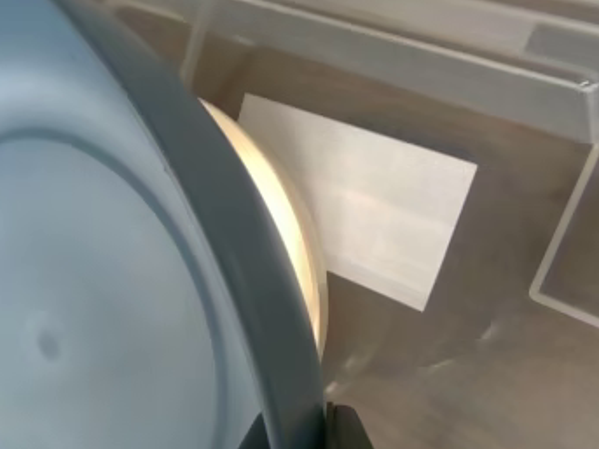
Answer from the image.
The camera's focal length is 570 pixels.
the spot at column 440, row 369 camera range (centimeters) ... 26
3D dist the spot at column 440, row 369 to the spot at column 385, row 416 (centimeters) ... 4
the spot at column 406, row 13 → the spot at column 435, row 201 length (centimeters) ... 9
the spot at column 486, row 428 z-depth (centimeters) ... 26
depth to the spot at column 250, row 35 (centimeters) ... 30
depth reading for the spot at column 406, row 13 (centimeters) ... 26
